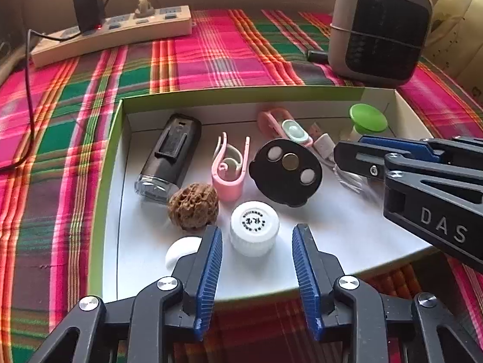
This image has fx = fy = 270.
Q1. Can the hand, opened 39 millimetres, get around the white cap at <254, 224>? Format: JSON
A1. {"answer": true}

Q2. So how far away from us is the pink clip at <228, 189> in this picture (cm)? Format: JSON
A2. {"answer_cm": 16.0}

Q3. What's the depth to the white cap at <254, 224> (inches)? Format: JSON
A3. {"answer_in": 5.5}

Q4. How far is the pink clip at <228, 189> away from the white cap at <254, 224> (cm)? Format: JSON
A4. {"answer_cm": 3.1}

